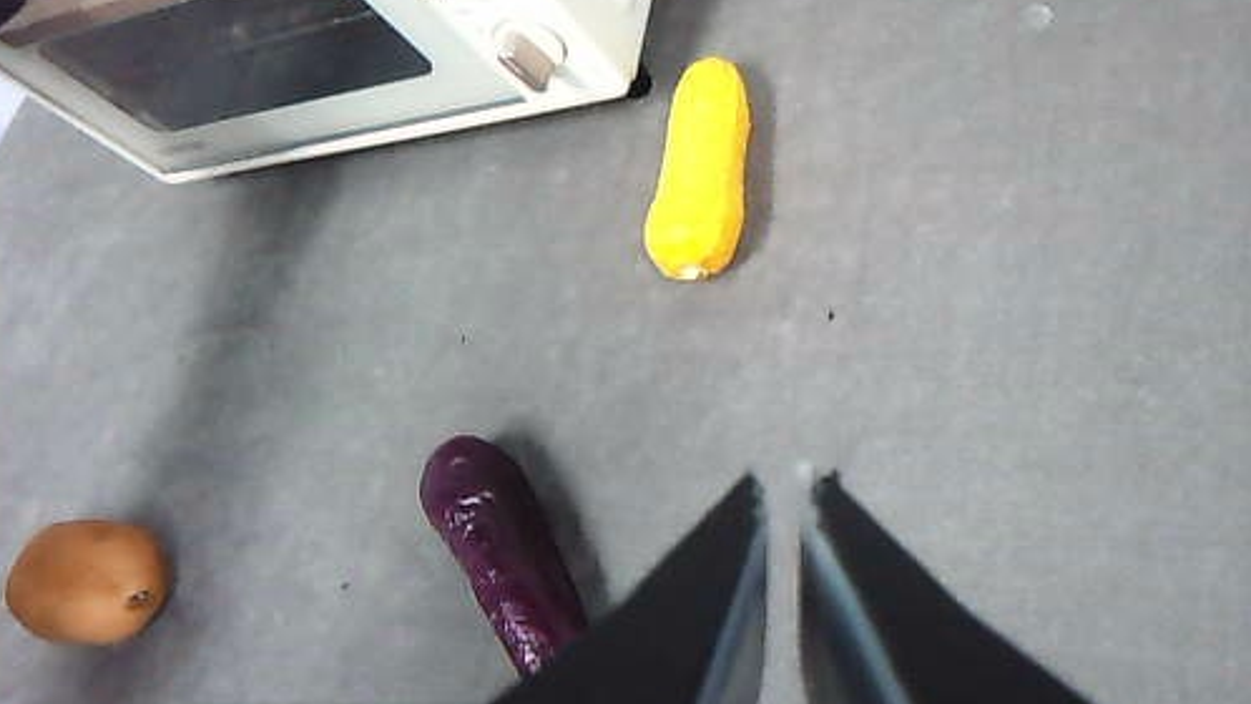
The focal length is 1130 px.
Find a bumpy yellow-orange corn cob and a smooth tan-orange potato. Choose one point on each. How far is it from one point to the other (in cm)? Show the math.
Bumpy yellow-orange corn cob: at (697, 167), depth ≈ 55.1 cm
Smooth tan-orange potato: at (86, 582), depth ≈ 56.4 cm
Difference in the image plane ≈ 36.6 cm
Depth difference = 56.4 − 55.1 = 1.3 cm
Straight-line distance = √(difference in the image plane² + depth difference²) = √(36.6² + 1.3²) = 36.6 cm
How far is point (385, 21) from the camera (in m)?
0.579
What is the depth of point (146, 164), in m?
0.731
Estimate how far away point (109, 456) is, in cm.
68.2
